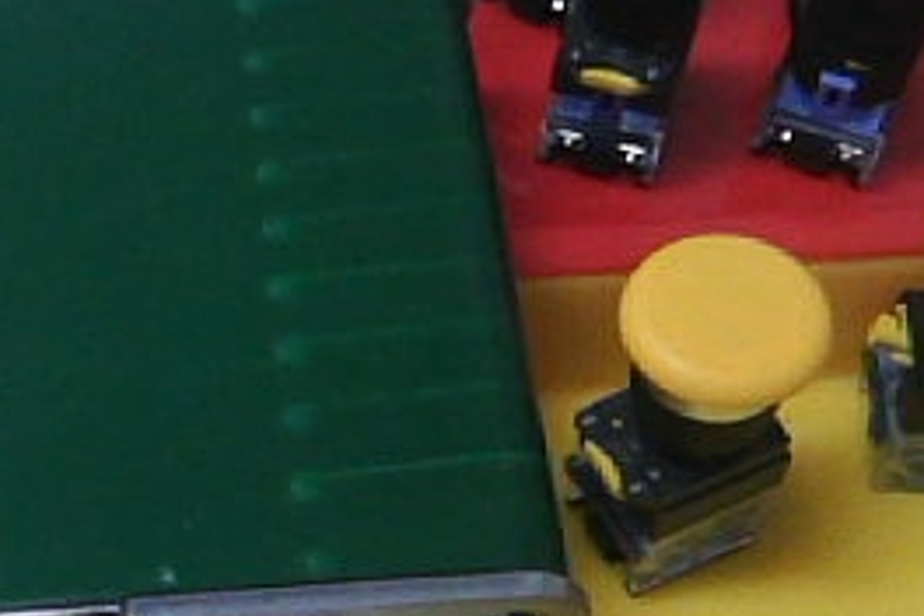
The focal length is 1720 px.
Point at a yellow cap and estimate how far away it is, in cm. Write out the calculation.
Position in the image: (722, 313)
Edges: (621, 327), (827, 327)
Apparent span = 827 - 621 = 206 px
True span ~ 3.6 cm
Distance = focal length * true span / apparent span = 1720 * 3.6 / 206 = 30.1 cm
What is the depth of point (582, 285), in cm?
37.6
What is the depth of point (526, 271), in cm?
37.7
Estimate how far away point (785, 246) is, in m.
0.379
